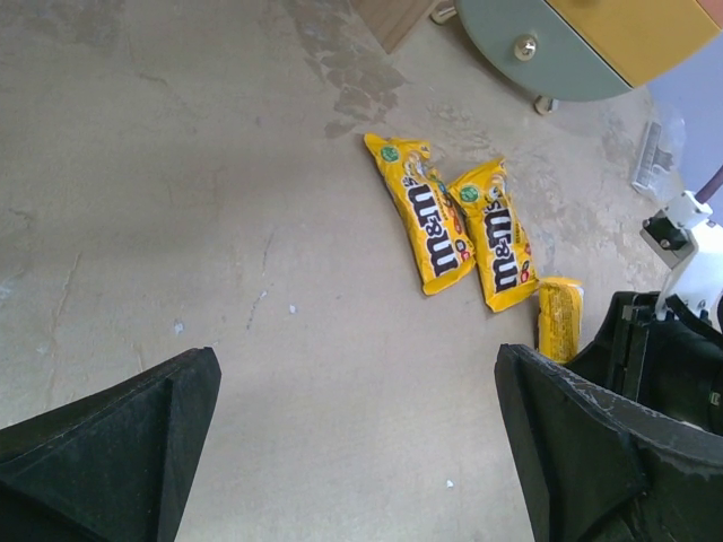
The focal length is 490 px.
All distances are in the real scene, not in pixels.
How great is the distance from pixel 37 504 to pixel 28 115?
26.8 cm

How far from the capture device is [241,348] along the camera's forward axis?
0.292 metres

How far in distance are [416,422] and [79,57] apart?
31.5 centimetres

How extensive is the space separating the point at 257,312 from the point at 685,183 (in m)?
0.675

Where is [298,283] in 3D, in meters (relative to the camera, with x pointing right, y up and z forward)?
(-0.041, -0.009, 0.323)

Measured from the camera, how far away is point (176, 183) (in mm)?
303

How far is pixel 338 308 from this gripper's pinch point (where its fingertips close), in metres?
0.185

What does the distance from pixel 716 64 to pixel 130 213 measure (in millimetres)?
776

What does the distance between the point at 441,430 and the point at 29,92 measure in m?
0.330

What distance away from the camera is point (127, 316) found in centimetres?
26.7

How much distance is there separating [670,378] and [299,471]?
234 millimetres

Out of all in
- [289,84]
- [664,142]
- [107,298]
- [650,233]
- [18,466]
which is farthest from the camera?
[664,142]

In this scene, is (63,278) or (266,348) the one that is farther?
(266,348)

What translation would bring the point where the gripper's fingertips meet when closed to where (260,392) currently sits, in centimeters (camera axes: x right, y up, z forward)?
(-5.9, -4.6, 14.2)

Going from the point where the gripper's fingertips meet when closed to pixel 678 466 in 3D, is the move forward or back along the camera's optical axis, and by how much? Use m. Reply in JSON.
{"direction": "back", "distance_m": 0.088}

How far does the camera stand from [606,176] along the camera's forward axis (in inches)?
22.21

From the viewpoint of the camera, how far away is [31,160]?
0.266 meters

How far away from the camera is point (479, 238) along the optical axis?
399mm

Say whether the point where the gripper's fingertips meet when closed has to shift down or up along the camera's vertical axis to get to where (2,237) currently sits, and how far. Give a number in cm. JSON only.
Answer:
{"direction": "up", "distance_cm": 4.3}

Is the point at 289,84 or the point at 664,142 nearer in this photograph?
the point at 289,84

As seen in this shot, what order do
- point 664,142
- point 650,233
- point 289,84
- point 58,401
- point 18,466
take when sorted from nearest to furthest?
point 18,466 → point 58,401 → point 650,233 → point 289,84 → point 664,142

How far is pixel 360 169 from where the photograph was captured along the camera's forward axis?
37.9cm

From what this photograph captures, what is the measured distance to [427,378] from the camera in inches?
13.88

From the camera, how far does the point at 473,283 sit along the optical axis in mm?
403

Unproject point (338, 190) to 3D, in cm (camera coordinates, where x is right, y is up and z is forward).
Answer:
(-1.7, 6.0, 36.2)

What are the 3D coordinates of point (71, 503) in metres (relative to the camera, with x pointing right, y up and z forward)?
(-0.047, -0.038, 0.080)
